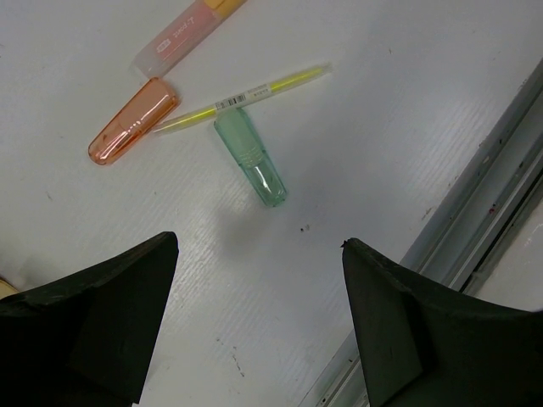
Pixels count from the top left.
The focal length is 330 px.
Does the spot at [284, 306] sit beyond the 10 cm mark from the camera? Answer yes or no.
Answer:
yes
Let me know the depth of the spot at [513, 106]. Roughly is fine.
Answer:
about 28 cm
Is the spot at [462, 383] nearer to the camera than the spot at [427, 259], or the other way round?
Answer:
the spot at [462, 383]
The spot at [428, 103] is how far from the camera? Roughly is fine.
Answer:
about 28 cm
The spot at [322, 187] is how far from the camera? Roughly is fine.
Answer:
about 28 cm
how far away is the spot at [44, 224] from the camera in this shot
Roughly is fine.
Answer:
about 27 cm
What's the length of the vector from the spot at [284, 306] to the spot at [427, 259]? Roughly is fine.
Answer:
about 13 cm
